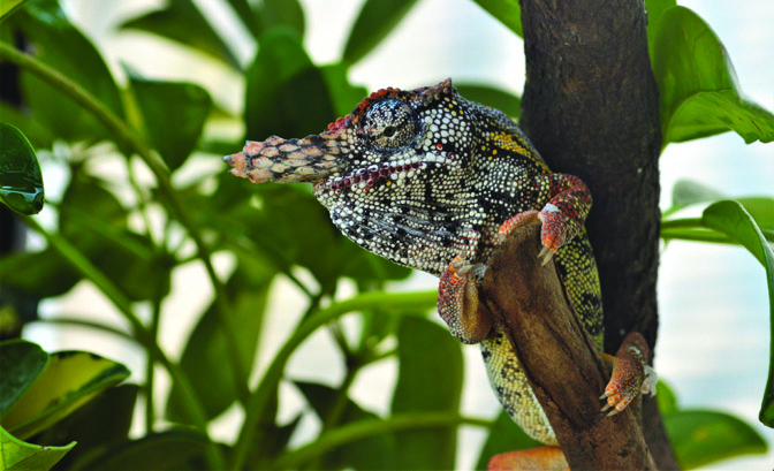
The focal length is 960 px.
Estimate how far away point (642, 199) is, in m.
0.17
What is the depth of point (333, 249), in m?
0.21
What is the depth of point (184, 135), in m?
0.21
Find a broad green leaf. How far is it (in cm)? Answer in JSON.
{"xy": [215, 347], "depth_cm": 26.1}
